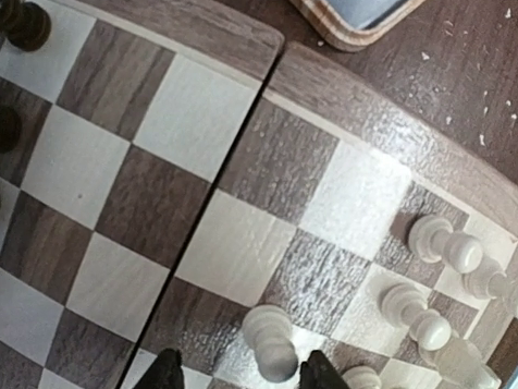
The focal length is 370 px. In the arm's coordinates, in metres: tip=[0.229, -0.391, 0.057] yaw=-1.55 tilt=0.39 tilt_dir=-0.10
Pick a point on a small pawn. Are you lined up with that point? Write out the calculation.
Small pawn: pixel (266, 329)
Spot straight below the gripper: (239, 336)
Error right in the picture ≈ 0.008 m
Error up in the picture ≈ 0.006 m
Picture right, in the arm's axes = (cos(yaw), sin(yaw)) = (cos(-1.55), sin(-1.55)) = (0.021, -1.000)
Picture up, in the arm's axes = (-sin(yaw), cos(yaw)) = (1.000, 0.021)
Move = error right * picture right + error up * picture up = 0.008 * (0.021, -1.000) + 0.006 * (1.000, 0.021) = (0.006, -0.008) m
New position = tip + move = (0.229, -0.391) + (0.006, -0.008) = (0.235, -0.399) m
Length of the move = sqrt(0.006^2 + (-0.008)^2) = 0.010 m
Lined up (within 0.02 m)? 0.010 < 0.02, so yes
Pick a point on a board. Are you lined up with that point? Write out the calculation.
Board: pixel (179, 194)
Spot straight below the gripper: (239, 336)
Error right in the picture ≈ -0.019 m
Error up in the picture ≈ 0.047 m
Picture right, in the arm's axes = (cos(yaw), sin(yaw)) = (cos(-1.55), sin(-1.55)) = (0.021, -1.000)
Picture up, in the arm's axes = (-sin(yaw), cos(yaw)) = (1.000, 0.021)
Move = error right * picture right + error up * picture up = -0.019 * (0.021, -1.000) + 0.047 * (1.000, 0.021) = (0.047, 0.020) m
New position = tip + move = (0.229, -0.391) + (0.047, 0.020) = (0.276, -0.371) m
Length of the move = sqrt(0.047^2 + 0.020^2) = 0.051 m
Lined up (within 0.02 m)? 0.051 >= 0.02, so no
